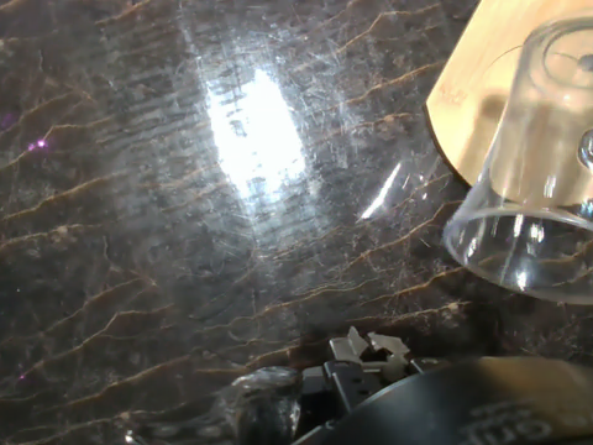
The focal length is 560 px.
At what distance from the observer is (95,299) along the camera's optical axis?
1.351 ft

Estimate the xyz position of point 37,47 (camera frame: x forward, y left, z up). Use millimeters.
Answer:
(410, 193, 130)

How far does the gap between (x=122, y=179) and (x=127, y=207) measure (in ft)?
0.07

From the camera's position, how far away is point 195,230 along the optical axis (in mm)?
414

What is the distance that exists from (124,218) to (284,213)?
0.394 ft

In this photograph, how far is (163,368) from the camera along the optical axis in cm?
41.3

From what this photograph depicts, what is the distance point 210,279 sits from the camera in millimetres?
415

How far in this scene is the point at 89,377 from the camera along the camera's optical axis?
1.350ft

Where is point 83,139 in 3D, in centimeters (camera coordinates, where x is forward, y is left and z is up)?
(41.1, 15.9, 6.2)

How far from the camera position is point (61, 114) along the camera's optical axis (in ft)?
1.35

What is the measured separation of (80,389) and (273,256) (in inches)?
6.89

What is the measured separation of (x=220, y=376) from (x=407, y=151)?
21.7cm

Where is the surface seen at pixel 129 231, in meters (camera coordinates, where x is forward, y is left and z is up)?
(0.413, 0.125, -0.007)

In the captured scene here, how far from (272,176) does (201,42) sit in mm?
112

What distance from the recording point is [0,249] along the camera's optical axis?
41.0 cm

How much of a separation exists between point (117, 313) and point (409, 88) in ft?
0.90

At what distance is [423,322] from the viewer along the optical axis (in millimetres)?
420

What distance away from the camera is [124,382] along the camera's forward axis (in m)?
0.41
